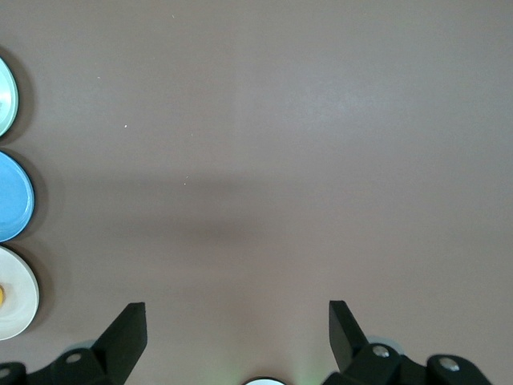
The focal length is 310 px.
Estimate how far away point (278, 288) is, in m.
0.65
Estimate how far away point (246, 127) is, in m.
0.59
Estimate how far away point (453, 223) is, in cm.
60.2
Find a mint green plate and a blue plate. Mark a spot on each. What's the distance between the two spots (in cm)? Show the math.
Mint green plate: pixel (11, 108), depth ≈ 58.4 cm
Blue plate: pixel (17, 192), depth ≈ 62.7 cm
Gap across the image ≈ 16.0 cm
Depth gap = 62.7 − 58.4 = 4.3 cm
Straight-line distance = √(gap across the image² + depth gap²) = √(16.0² + 4.3²) = 16.6 cm
